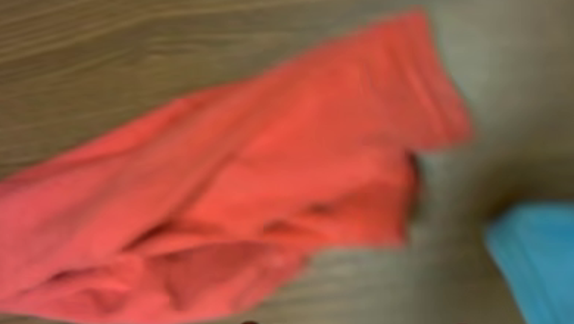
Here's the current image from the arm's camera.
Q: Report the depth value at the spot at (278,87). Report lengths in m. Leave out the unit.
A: 0.255
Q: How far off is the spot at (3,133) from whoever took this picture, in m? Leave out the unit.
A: 0.329
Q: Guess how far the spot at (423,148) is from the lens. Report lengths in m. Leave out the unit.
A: 0.236
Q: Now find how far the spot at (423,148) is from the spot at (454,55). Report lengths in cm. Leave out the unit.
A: 4.8
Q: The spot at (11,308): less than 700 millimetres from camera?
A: Yes.
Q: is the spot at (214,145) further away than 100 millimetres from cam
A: Yes.
